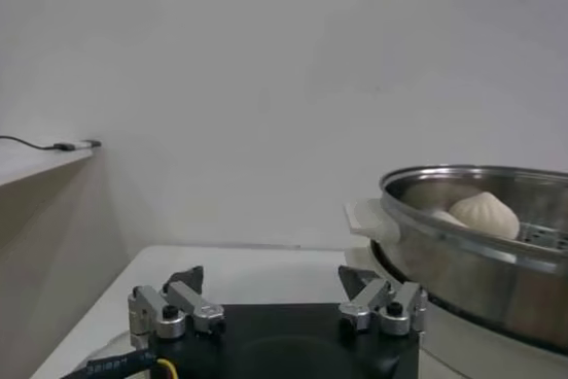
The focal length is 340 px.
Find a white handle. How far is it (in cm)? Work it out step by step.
Location: (370, 222)
Edge pixels: (349, 225), (392, 219)
Span in the image = sqrt((392 - 349)^2 + (225 - 219)^2) = 43 px
Actual span ≈ 4.1 cm
Depth = focal length * actual span / span in the image = 340 * 4.1 / 43 = 32.4 cm
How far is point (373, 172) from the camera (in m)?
0.655
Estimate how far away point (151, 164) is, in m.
0.697
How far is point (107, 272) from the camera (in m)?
0.784
